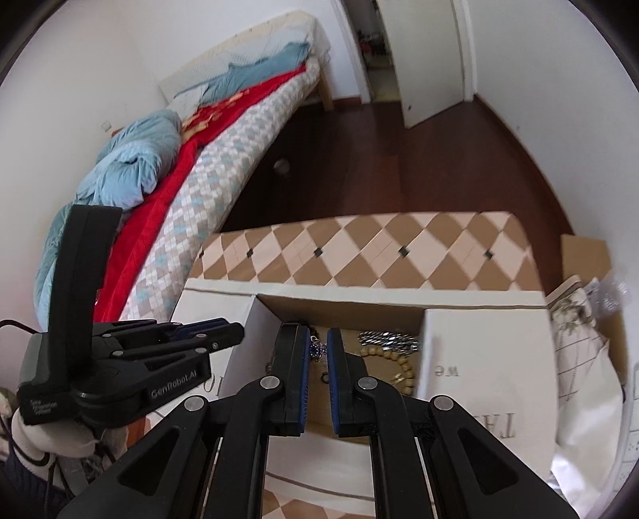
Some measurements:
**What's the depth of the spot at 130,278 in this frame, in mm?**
424 millimetres

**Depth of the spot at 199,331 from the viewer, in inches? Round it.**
7 inches

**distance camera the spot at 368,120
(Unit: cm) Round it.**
146 centimetres

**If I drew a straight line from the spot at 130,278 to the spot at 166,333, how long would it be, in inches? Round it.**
16 inches

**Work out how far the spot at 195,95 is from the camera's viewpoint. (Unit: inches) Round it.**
57 inches

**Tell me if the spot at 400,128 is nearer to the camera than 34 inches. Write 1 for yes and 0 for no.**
0

